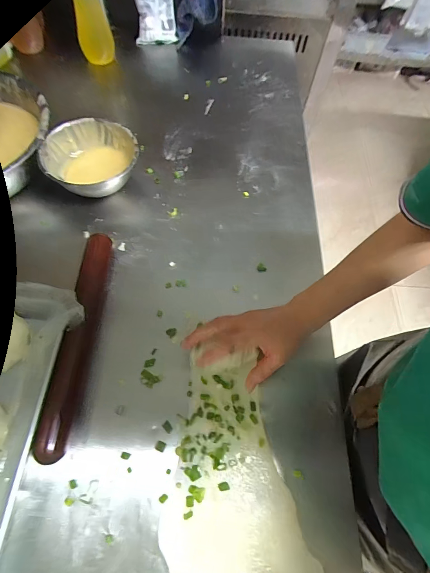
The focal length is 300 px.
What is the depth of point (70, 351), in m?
0.423
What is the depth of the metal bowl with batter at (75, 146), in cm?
56.5
